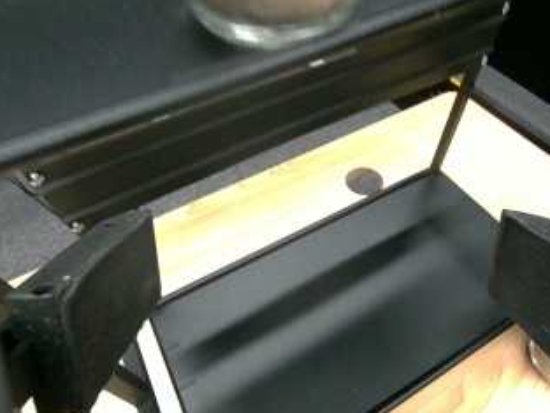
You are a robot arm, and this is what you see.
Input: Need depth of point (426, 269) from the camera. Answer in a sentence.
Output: In camera coordinates, point (426, 269) has a depth of 386 mm.
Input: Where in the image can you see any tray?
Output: (334, 303)
